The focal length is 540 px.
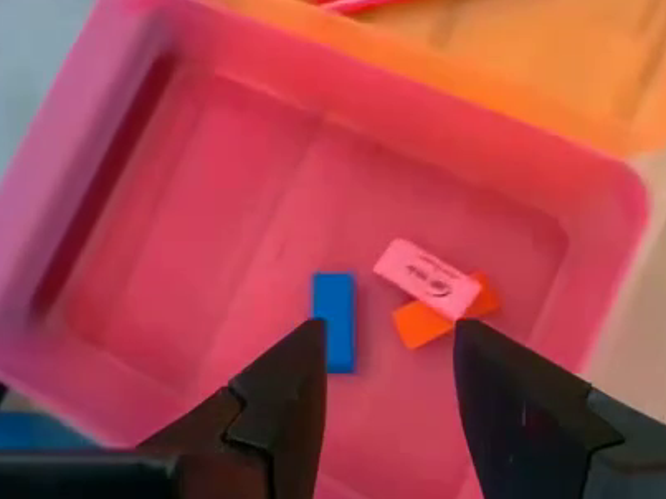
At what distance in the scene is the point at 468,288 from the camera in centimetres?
24.5

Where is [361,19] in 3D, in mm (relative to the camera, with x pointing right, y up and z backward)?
(15, 126, -292)

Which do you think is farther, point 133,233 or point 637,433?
point 133,233

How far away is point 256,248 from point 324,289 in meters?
0.046

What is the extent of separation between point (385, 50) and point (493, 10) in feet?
0.232

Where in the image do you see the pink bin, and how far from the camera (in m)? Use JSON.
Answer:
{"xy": [149, 199], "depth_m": 0.299}

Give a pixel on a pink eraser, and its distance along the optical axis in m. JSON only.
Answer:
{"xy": [425, 281], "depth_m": 0.253}

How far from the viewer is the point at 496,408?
8.3cm

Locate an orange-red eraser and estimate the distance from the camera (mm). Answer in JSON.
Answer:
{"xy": [420, 326], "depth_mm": 255}

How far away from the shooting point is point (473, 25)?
28.1cm

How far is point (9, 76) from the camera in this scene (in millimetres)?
1339

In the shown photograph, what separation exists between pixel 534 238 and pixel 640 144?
0.064 m

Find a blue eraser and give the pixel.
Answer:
(334, 321)

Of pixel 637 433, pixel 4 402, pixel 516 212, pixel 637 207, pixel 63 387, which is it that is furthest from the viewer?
pixel 4 402

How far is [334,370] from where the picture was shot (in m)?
0.264

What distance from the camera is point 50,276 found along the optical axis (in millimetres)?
290

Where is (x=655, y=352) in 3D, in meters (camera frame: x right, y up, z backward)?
(0.151, -0.048, -0.244)

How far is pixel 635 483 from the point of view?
5.1cm

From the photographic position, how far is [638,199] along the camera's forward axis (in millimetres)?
198

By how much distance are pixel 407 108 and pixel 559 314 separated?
0.121m

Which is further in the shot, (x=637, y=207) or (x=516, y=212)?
(x=516, y=212)
